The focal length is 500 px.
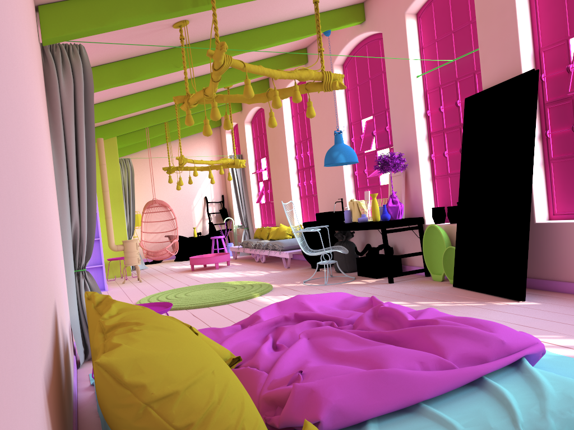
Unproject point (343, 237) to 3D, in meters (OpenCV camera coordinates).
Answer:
(0.91, 0.26, 7.97)

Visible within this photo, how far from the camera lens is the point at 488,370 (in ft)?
7.29

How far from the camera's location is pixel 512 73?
5.23 m

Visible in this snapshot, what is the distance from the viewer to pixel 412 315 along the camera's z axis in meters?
2.98

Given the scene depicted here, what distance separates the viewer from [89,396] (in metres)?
3.29

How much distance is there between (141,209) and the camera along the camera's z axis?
14236 mm

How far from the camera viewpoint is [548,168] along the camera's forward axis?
518 cm

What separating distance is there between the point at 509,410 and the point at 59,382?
1.74 metres

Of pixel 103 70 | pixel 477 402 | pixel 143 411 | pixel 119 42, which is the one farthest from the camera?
pixel 103 70

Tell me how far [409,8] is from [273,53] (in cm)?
293

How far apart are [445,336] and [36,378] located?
185 cm

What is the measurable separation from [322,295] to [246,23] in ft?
14.4

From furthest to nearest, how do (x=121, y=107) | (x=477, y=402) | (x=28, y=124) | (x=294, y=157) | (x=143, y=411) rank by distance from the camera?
1. (x=294, y=157)
2. (x=121, y=107)
3. (x=477, y=402)
4. (x=28, y=124)
5. (x=143, y=411)

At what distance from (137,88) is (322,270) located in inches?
168

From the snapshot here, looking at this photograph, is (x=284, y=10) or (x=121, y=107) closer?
(x=284, y=10)

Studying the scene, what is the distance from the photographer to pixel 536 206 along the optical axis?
5159 mm

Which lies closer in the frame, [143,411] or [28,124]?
[143,411]

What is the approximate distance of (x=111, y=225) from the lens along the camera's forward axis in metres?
9.46

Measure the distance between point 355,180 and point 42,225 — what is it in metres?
7.19

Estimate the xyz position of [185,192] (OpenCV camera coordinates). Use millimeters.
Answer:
(-3001, -844, 14744)

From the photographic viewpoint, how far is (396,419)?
198 cm

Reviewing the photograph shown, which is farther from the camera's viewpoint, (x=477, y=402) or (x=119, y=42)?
(x=119, y=42)

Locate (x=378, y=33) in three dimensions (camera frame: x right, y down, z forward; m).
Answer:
(1.41, -2.88, 7.64)
